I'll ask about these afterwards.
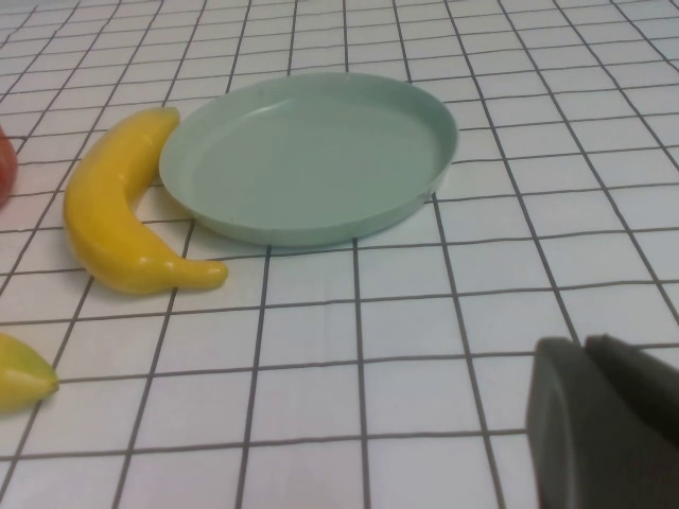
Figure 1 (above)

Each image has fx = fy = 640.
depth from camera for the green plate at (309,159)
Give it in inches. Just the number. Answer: 16.9
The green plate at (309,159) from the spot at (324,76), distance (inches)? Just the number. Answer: 3.7
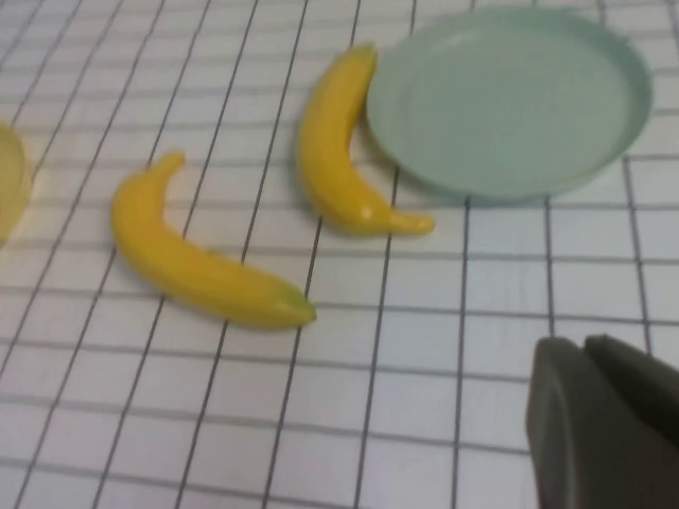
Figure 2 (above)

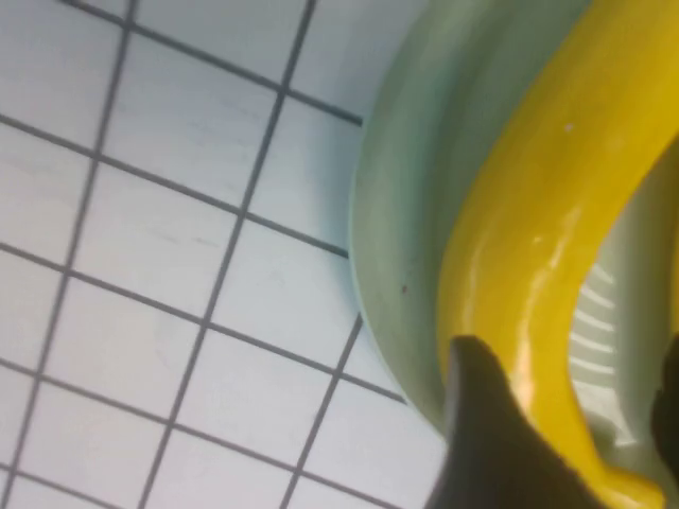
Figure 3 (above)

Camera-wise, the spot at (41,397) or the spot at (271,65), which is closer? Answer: spot at (271,65)
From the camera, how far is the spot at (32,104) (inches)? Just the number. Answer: 8.4
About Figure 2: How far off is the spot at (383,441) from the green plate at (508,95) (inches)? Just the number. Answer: 10.4
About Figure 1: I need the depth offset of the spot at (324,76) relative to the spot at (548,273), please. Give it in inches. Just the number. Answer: 6.2
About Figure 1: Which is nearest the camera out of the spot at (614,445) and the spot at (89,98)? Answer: spot at (614,445)
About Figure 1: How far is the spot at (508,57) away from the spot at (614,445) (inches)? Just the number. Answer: 20.4
